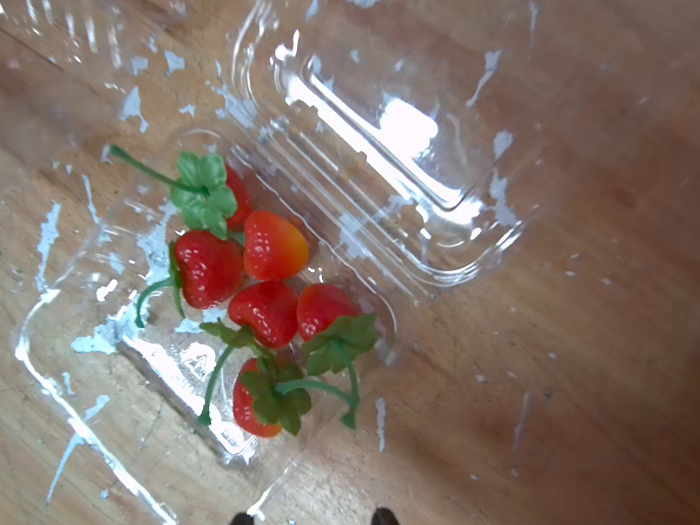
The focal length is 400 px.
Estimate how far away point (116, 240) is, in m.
0.164
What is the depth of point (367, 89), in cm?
15.3
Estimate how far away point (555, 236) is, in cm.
14.7
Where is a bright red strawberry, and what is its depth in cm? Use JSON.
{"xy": [276, 252], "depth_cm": 13.8}
